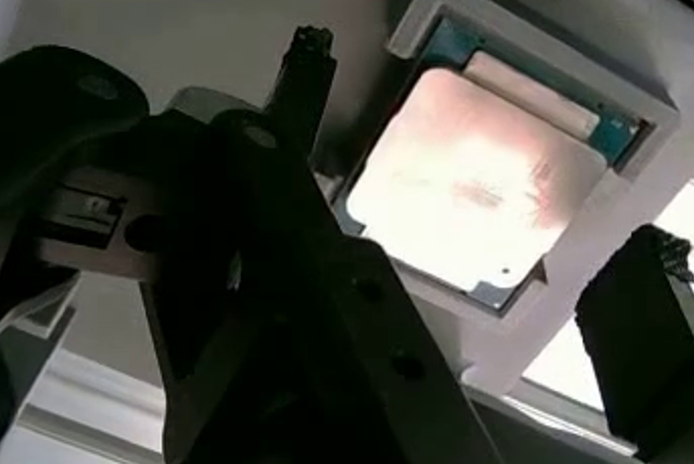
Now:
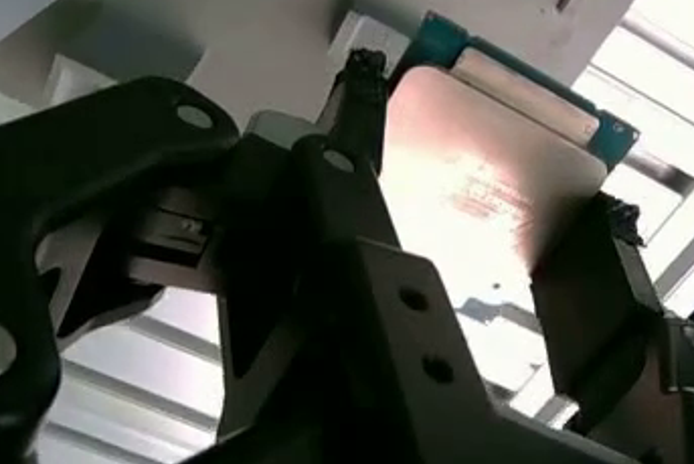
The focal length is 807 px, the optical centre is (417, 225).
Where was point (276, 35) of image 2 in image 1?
hidden
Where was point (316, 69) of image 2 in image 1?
hidden
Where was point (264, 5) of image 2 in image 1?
hidden
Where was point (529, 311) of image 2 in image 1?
out of view
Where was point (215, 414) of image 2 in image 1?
out of view
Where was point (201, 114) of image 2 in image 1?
on the gripper
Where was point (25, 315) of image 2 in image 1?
on the gripper
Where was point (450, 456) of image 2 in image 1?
on the gripper
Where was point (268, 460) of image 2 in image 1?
on the gripper
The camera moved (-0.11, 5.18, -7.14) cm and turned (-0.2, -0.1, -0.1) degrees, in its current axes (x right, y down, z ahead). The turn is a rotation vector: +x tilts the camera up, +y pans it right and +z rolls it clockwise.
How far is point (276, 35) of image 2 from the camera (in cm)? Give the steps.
In image 1: hidden, so can't triangulate
Estimated depth ≈ 25.3 cm
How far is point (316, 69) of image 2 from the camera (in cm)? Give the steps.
In image 1: hidden, so can't triangulate
Estimated depth ≈ 26.0 cm
